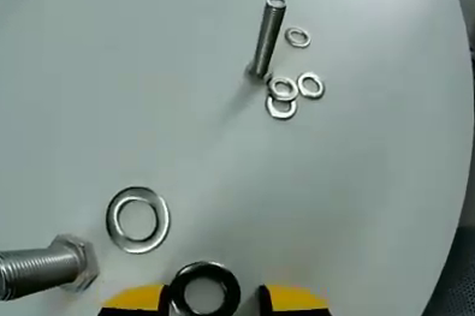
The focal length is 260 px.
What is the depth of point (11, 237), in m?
0.131
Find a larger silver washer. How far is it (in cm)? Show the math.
Location: (129, 244)
Endpoints: (138, 186), (138, 252)
Span in pixels = 252 - 186 = 66 px
Actual span ≈ 3.6 cm
Depth = focal length · actual span / span in pixels = 260 · 3.6 / 66 = 14.2 cm
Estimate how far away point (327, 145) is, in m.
0.142
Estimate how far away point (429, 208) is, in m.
0.133
